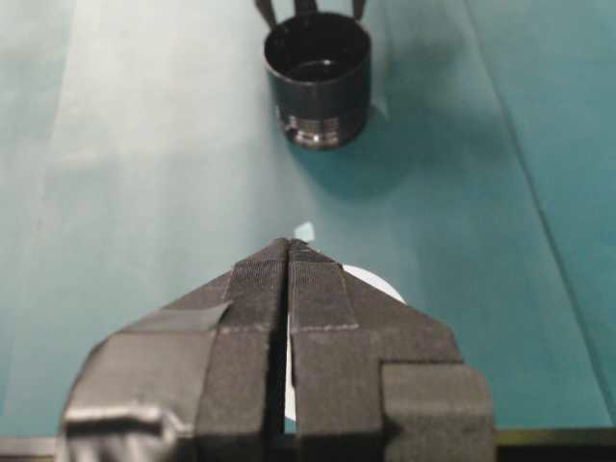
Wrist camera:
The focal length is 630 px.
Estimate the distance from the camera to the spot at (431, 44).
I'd estimate 481 mm.

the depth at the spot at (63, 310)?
Depth: 387 mm.

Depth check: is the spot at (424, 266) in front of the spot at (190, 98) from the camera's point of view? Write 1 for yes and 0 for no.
1

